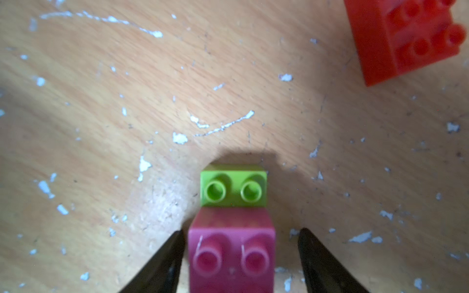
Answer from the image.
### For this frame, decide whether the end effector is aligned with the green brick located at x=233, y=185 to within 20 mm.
nope

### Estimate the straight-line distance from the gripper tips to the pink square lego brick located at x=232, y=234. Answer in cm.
approximately 3.1 cm

